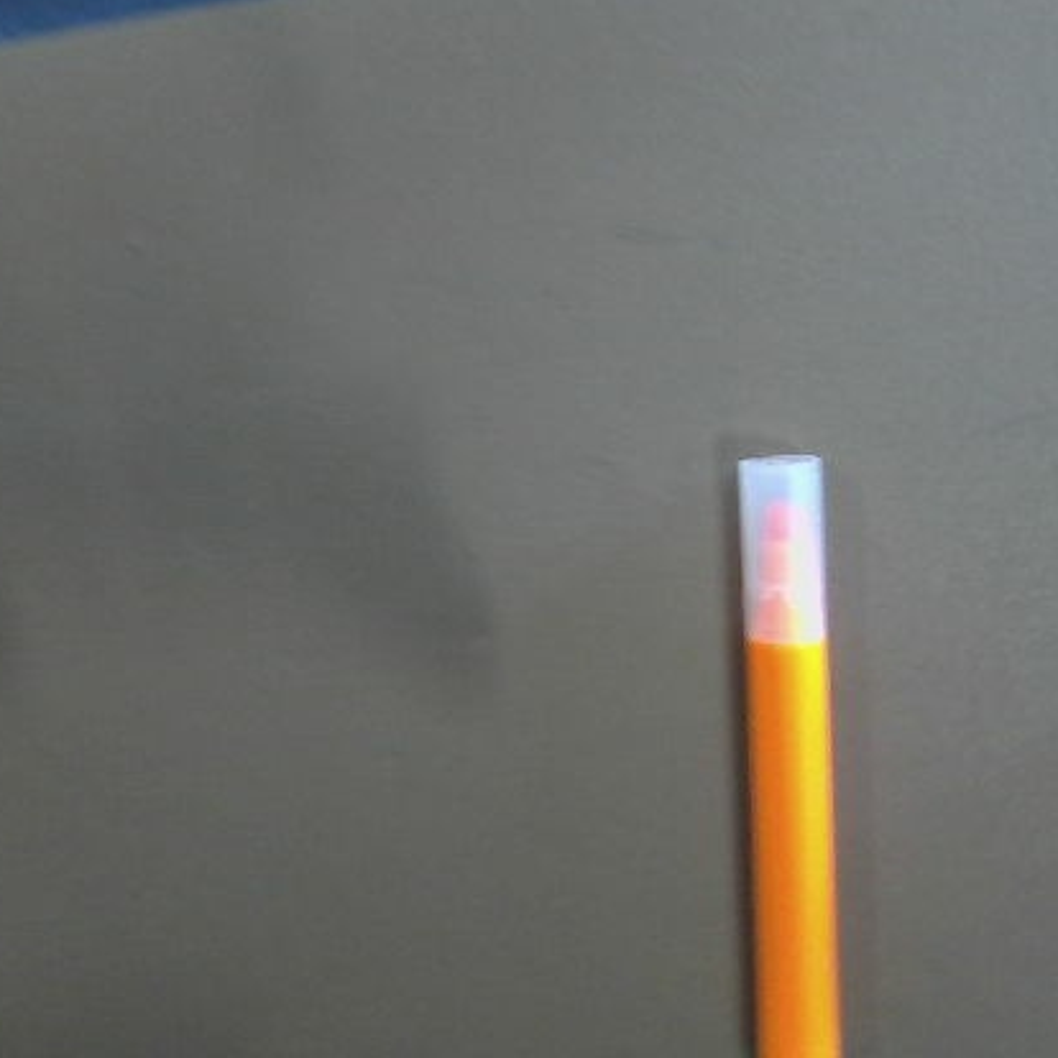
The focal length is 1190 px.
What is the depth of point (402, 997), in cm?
24.9
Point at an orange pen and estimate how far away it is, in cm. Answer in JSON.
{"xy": [783, 489], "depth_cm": 24.5}
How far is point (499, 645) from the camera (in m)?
0.244
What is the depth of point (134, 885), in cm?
24.2
